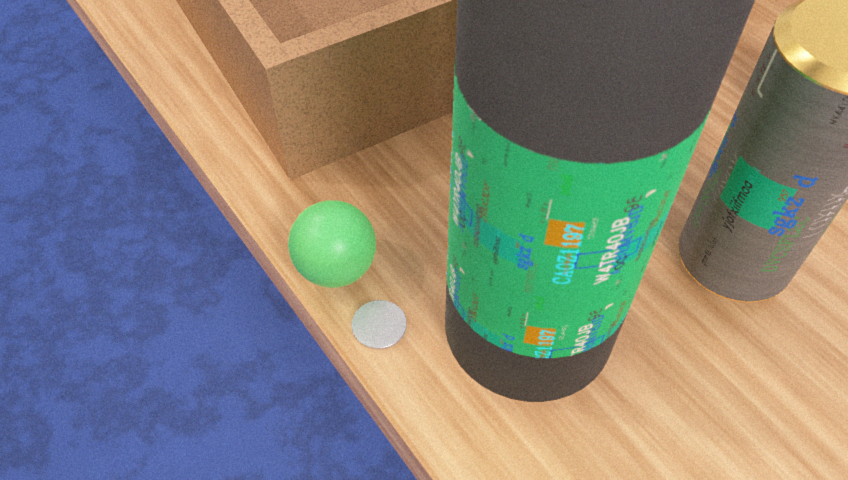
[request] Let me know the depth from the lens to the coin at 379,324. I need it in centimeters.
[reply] around 34.6cm
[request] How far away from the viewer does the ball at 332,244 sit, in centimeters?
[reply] around 33.1cm
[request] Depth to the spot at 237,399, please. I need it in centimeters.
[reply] around 120.0cm
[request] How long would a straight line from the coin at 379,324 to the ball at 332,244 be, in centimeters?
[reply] around 4.4cm
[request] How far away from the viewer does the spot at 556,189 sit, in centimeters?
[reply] around 21.6cm
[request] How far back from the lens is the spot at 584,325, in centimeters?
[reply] around 27.7cm
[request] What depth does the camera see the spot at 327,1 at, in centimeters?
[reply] around 48.3cm
